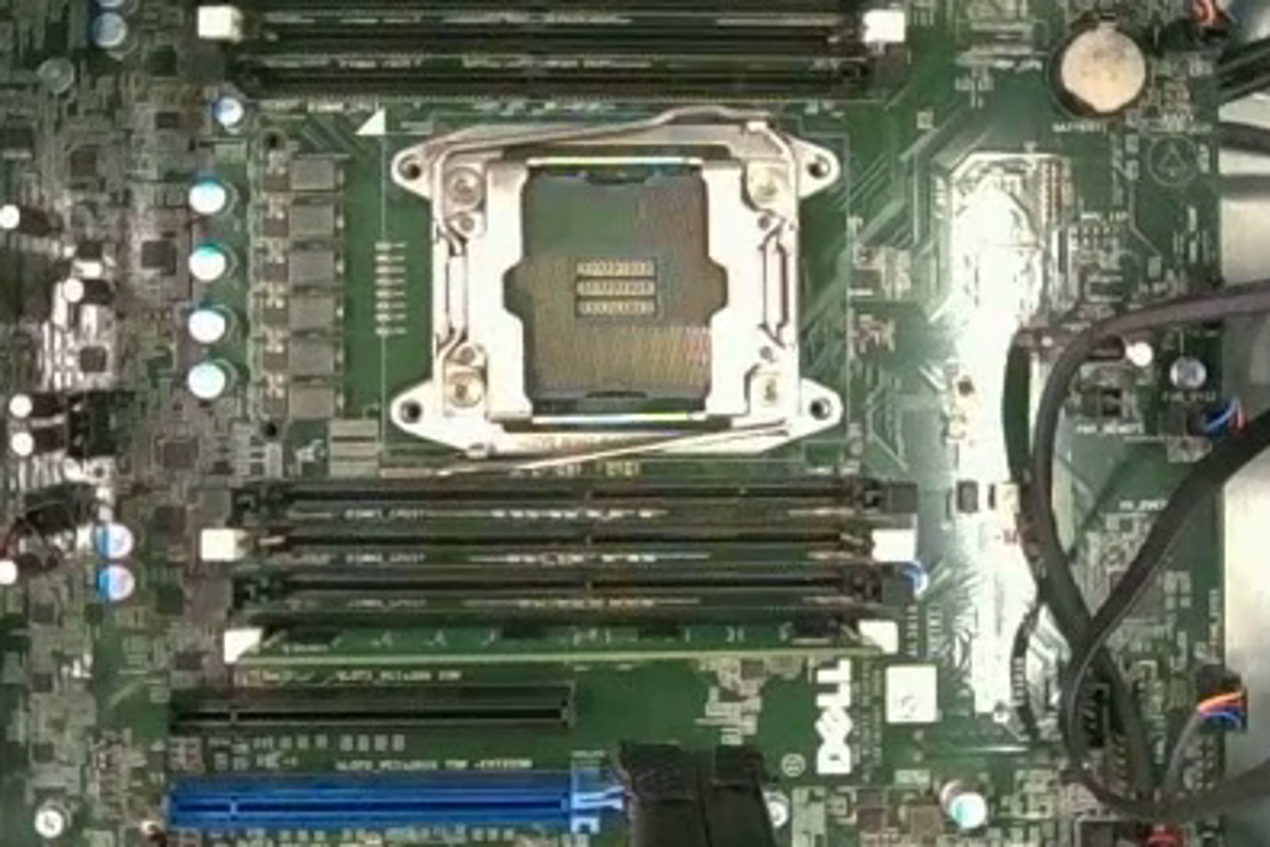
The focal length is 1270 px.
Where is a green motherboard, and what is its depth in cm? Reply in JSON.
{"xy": [517, 293], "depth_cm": 29.0}
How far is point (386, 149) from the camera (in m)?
0.29
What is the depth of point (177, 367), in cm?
29.0
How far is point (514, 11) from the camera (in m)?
0.29
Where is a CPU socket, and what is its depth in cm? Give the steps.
Position in the image: (617, 261)
Edges: (435, 288), (798, 282)
Size in pixels = √((798 - 435)² + (288 - 282)²) = 363 px
Actual size ≈ 8.3 cm
Distance = focal length × actual size / size in pixels = 1270 × 8.3 / 363 = 29.0 cm
